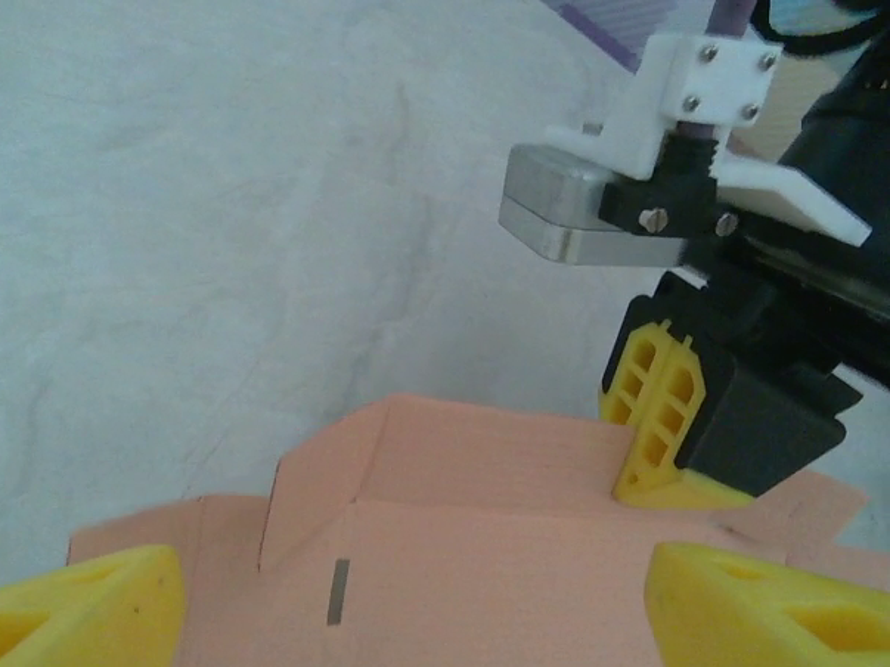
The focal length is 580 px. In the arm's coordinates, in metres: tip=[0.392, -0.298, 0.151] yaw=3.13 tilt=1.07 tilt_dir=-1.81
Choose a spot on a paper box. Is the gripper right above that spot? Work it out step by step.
Paper box: at (492, 517)
Going straight down, the gripper lands at: (267, 654)
Error right in the picture ≈ 0.061 m
Error up in the picture ≈ 0.039 m
Picture right, in the arm's axes = (cos(yaw), sin(yaw)) = (cos(3.13), sin(3.13)) = (-1.000, 0.012)
Picture up, in the arm's axes = (-sin(yaw), cos(yaw)) = (-0.012, -1.000)
Move = error right × picture right + error up × picture up = 0.061 × (-1.000, 0.012) + 0.039 × (-0.012, -1.000) = (-0.061, -0.038) m
New position = tip + move = (0.392, -0.298) + (-0.061, -0.038) = (0.331, -0.336) m
Length of the move = √((-0.061)² + (-0.038)²) = 0.072 m
Lined up (within 0.02 m)? 0.072 ≥ 0.02, so no
